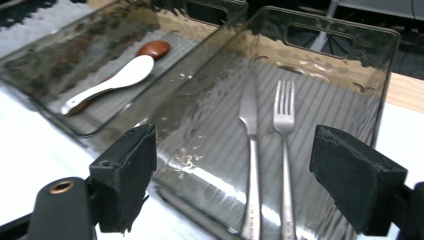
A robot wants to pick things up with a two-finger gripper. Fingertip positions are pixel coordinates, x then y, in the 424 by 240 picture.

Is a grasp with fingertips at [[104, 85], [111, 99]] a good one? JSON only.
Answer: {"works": true}

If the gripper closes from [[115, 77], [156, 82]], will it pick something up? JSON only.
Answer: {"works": true}

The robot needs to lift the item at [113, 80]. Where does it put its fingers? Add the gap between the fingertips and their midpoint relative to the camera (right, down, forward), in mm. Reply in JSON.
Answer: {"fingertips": [[105, 79], [120, 102]], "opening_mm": 60, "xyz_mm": [-138, -41, 302]}

